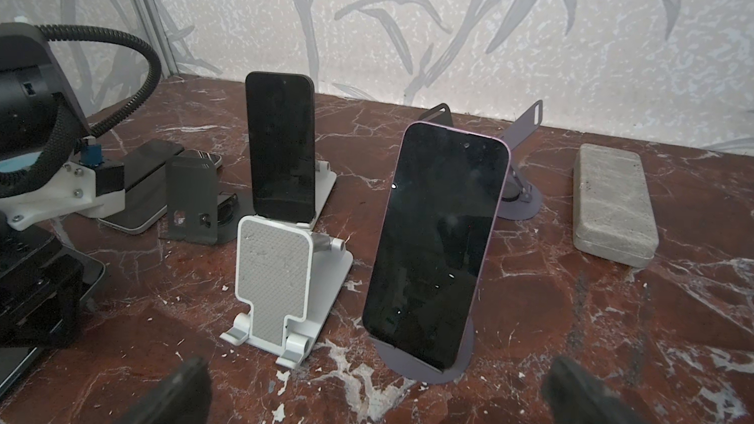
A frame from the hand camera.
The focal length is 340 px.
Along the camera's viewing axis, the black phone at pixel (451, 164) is 8.6 in out.
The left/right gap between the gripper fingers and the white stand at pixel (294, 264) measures 2.4 in left.
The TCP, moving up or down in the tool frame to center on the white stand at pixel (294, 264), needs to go 3.0 in down.
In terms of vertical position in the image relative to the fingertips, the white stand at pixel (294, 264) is further up.
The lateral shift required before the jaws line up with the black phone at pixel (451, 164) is 1.9 in right.
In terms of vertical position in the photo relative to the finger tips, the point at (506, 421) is further down.
